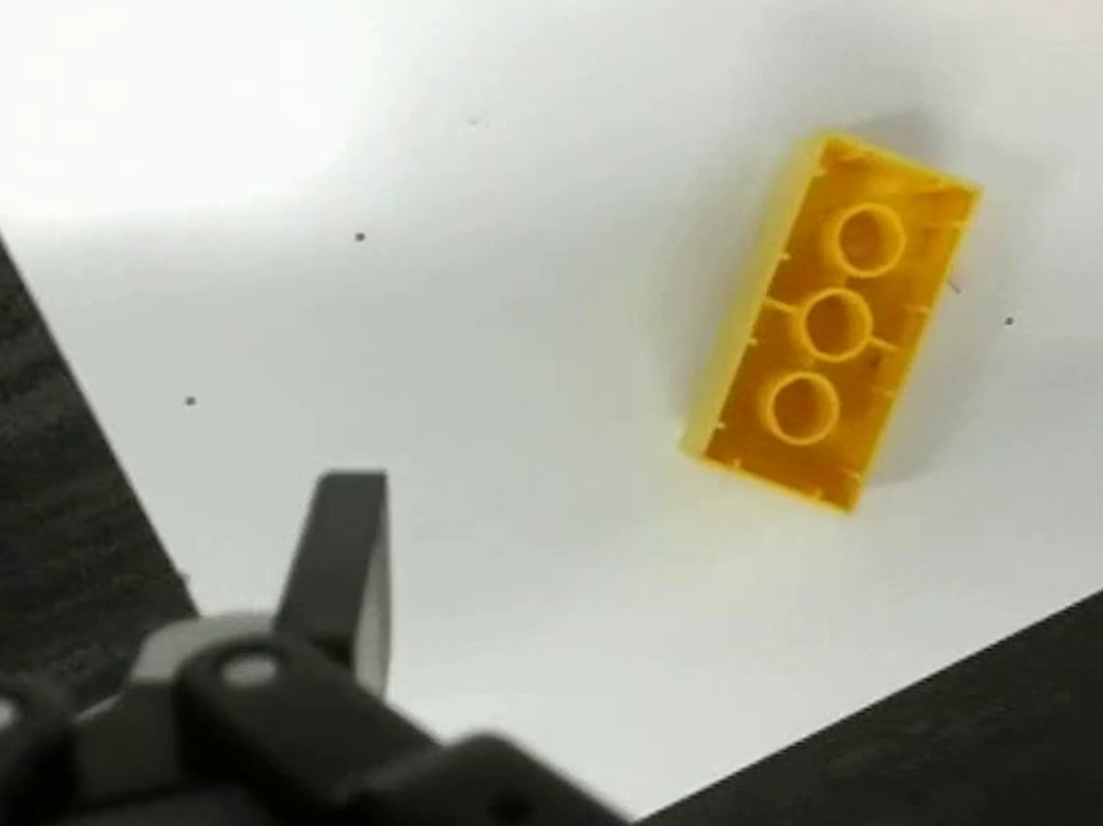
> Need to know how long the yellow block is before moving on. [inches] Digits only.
2.6
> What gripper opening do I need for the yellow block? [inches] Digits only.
1.4
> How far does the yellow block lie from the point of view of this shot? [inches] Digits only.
10.9
